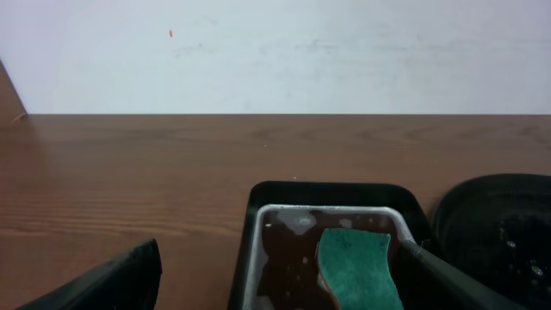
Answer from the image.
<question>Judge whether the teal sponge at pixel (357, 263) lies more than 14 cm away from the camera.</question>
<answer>yes</answer>
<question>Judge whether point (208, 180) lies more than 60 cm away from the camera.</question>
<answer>no</answer>
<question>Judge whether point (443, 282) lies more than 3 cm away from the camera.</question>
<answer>yes</answer>
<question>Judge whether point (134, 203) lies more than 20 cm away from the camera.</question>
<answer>yes</answer>
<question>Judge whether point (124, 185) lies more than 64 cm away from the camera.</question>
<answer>no</answer>
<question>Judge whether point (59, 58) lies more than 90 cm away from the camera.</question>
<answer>no</answer>
